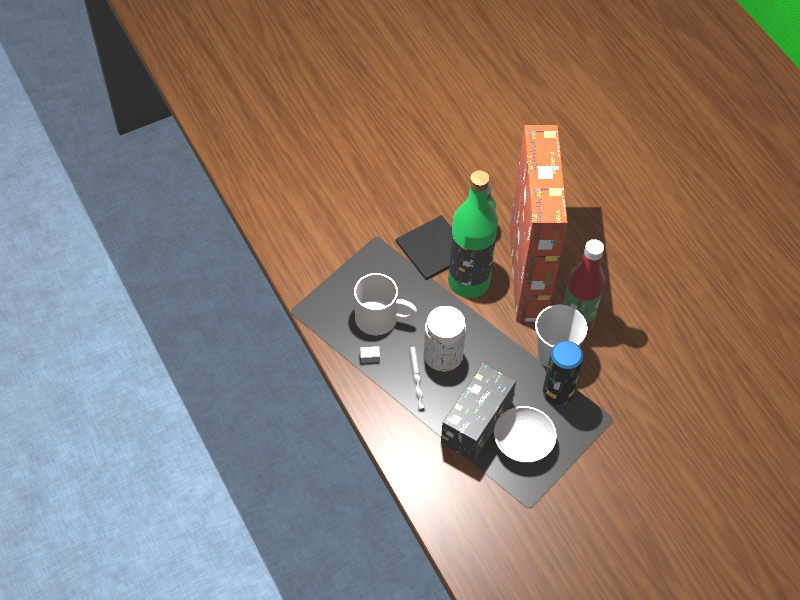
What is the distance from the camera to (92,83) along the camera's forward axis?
137.32 inches

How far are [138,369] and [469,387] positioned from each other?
1.090m

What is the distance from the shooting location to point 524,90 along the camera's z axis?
2655mm

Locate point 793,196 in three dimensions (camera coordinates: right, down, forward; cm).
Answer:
(74.3, -19.6, 252.3)

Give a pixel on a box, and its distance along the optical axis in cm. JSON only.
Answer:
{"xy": [477, 412], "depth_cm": 217.9}

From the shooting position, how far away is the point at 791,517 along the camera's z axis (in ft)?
7.127

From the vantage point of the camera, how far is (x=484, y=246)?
2261 millimetres

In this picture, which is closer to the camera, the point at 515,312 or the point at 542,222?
the point at 542,222

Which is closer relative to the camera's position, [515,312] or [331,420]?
[515,312]

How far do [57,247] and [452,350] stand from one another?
1.343m

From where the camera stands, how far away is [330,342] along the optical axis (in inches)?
91.93

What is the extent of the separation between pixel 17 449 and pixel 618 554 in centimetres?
142.5

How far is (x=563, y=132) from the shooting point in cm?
259.9

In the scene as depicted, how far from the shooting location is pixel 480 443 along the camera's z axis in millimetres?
2190

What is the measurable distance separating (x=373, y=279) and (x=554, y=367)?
14.25 inches

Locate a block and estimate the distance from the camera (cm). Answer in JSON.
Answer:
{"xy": [369, 354], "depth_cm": 229.9}

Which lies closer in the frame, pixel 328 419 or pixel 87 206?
pixel 328 419

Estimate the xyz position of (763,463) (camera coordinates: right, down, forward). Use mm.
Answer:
(605, 272, 2224)

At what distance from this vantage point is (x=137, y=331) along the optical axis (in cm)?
308.6
